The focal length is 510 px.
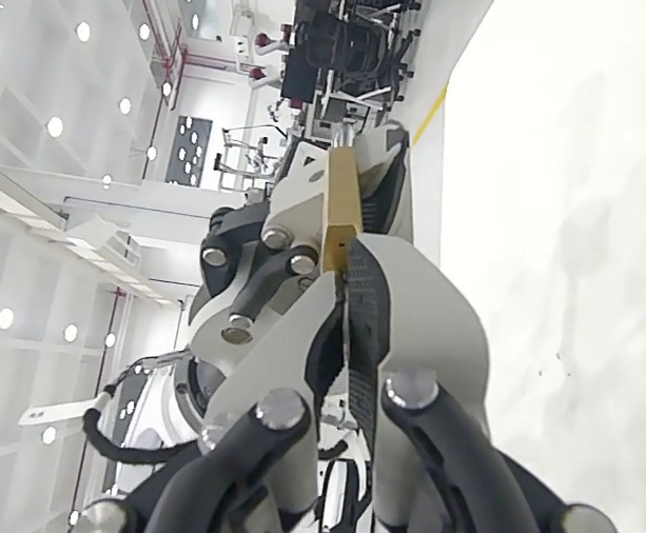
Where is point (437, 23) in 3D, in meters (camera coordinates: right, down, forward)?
(0.828, -1.750, 3.610)

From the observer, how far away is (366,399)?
10.9 centimetres

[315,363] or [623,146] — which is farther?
[623,146]

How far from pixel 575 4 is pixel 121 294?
21.720 feet

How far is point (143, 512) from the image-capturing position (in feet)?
0.25

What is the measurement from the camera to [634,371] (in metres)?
0.23

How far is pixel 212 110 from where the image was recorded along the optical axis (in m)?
5.92

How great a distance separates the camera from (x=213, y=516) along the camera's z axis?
0.07 meters

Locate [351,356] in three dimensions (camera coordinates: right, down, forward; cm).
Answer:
(0.7, 2.0, 11.5)

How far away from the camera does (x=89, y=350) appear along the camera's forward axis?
231.26 inches

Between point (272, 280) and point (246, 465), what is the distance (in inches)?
3.76

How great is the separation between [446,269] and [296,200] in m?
0.38

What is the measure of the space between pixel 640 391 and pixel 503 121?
0.26 m

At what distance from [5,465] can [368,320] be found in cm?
578.5

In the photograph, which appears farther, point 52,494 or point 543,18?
point 52,494

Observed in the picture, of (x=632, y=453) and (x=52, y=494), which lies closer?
(x=632, y=453)

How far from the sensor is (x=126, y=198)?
4.46m

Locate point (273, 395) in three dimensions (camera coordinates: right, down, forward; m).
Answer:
(-0.008, 0.022, 0.087)

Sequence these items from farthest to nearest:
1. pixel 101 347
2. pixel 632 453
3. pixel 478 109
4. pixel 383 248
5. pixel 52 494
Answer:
pixel 101 347 > pixel 52 494 > pixel 478 109 > pixel 632 453 > pixel 383 248

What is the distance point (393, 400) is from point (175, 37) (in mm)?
6672

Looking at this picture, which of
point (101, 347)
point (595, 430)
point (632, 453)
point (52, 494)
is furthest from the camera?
point (101, 347)

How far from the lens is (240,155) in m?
5.86

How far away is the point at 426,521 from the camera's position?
8.2 cm
